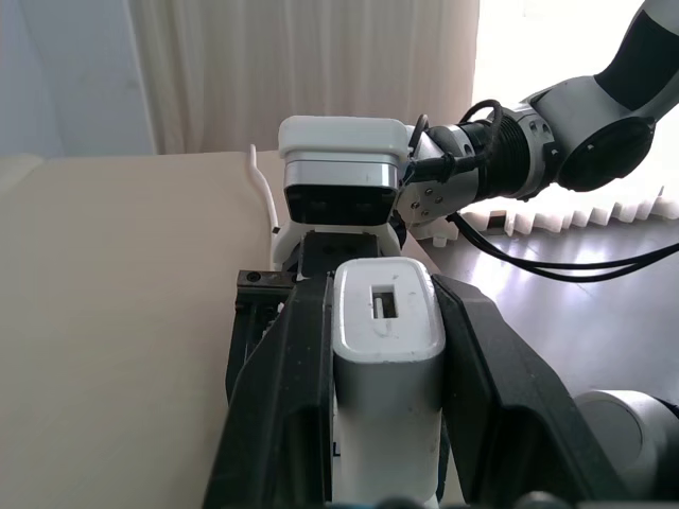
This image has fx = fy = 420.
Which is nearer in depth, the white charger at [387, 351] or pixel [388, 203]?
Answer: The white charger at [387, 351]
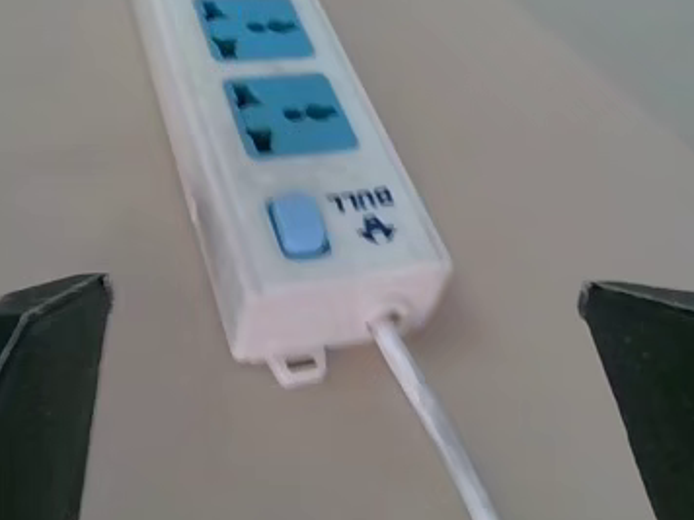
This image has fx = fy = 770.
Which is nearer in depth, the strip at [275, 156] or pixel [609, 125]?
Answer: The strip at [275, 156]
